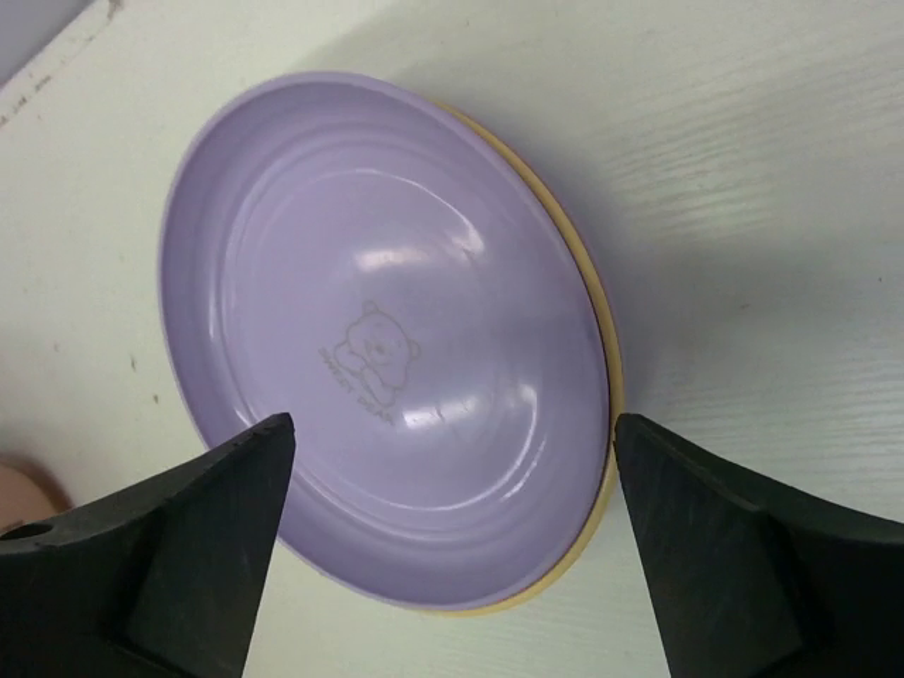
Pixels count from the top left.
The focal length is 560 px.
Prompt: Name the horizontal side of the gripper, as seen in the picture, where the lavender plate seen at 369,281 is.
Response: Left

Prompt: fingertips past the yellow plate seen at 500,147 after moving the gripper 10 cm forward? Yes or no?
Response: Yes

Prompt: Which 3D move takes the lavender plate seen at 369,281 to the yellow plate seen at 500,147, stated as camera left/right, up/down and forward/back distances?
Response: Right by 4.8 cm, then up by 3.5 cm, then back by 5.1 cm

